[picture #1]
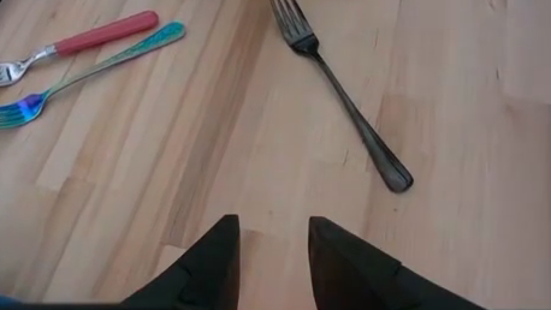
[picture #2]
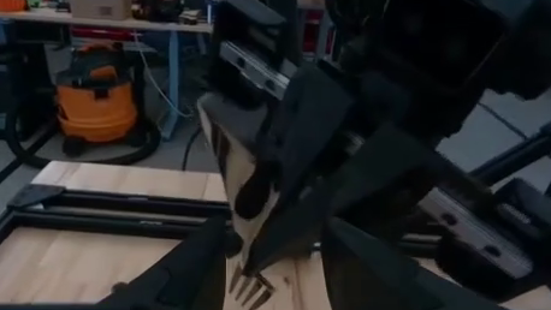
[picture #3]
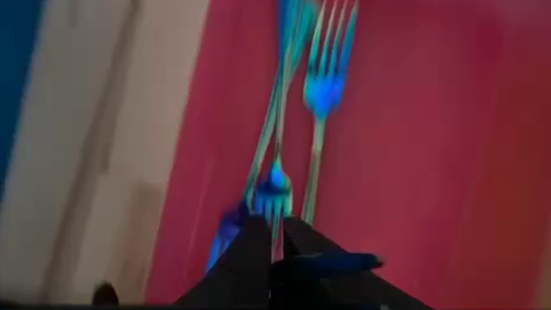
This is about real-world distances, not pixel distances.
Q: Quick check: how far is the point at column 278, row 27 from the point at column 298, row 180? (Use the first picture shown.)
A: 6.0 inches
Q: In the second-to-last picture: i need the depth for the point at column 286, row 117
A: 6.9 inches
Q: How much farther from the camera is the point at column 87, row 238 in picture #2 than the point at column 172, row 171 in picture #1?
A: 8.1 inches
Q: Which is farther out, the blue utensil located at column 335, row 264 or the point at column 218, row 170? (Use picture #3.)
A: the point at column 218, row 170
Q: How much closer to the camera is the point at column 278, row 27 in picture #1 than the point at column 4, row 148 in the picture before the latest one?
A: 78.3 inches
